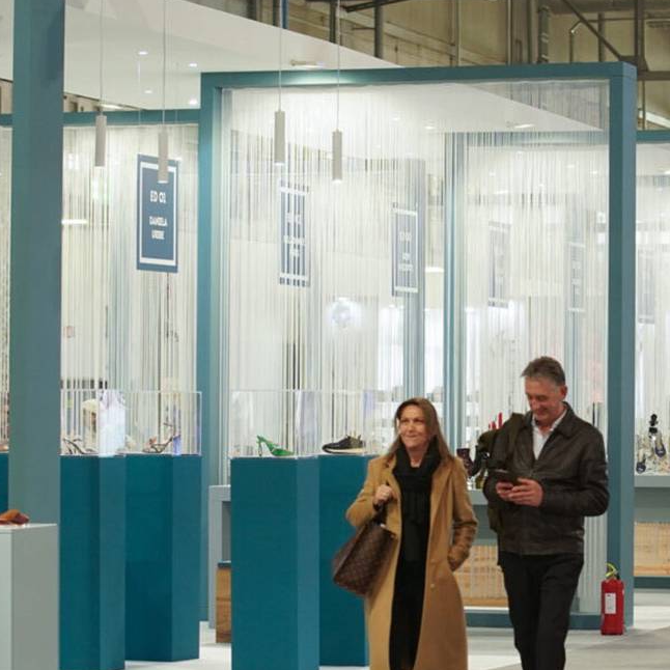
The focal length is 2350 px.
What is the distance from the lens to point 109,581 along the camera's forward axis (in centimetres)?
1125

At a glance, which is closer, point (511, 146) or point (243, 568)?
point (243, 568)

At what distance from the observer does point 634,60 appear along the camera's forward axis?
25139 mm

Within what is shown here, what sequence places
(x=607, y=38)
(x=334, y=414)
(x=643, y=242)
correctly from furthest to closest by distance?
(x=607, y=38)
(x=643, y=242)
(x=334, y=414)

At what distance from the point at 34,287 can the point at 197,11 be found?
17.8 feet

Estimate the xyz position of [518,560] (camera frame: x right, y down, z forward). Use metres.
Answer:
(0.64, 0.79, 8.21)

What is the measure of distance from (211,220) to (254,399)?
226 centimetres

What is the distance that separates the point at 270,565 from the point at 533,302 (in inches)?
141

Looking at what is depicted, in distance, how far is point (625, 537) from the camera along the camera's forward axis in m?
13.6

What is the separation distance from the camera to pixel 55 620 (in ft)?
26.6

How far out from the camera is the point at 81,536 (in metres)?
11.2

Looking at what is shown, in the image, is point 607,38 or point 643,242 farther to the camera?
point 607,38

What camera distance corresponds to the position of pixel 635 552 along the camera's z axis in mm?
16465

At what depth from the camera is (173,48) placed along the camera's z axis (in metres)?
13.6

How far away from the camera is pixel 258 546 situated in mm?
10878

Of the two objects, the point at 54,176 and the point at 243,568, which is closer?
the point at 54,176

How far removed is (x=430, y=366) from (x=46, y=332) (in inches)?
225

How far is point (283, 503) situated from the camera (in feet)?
35.5

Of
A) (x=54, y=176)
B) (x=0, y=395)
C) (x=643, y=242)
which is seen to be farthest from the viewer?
(x=643, y=242)

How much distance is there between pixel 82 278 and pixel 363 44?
27.8ft

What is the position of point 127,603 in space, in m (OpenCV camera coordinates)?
(-1.05, 1.36, 11.87)

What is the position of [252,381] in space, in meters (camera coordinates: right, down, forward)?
(-0.48, 0.27, 13.55)

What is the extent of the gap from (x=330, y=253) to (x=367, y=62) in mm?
2365
